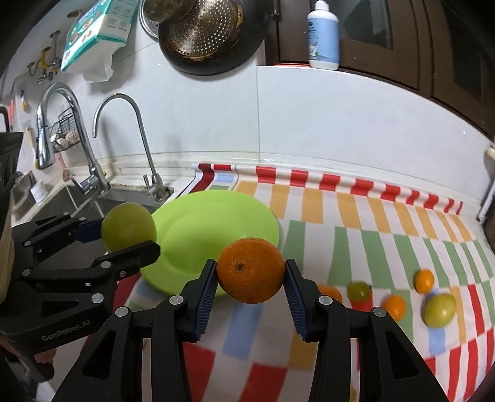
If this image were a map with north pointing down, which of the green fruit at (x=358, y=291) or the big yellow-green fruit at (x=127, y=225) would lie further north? the green fruit
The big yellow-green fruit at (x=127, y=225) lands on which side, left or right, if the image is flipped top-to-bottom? left
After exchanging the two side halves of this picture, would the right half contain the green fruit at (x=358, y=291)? no
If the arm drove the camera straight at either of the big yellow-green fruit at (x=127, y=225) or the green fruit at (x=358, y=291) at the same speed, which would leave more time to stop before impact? the green fruit
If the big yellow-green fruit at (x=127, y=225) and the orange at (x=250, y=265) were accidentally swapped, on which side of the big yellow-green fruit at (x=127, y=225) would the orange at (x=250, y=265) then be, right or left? left
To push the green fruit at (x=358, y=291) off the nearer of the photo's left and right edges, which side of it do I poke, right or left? left
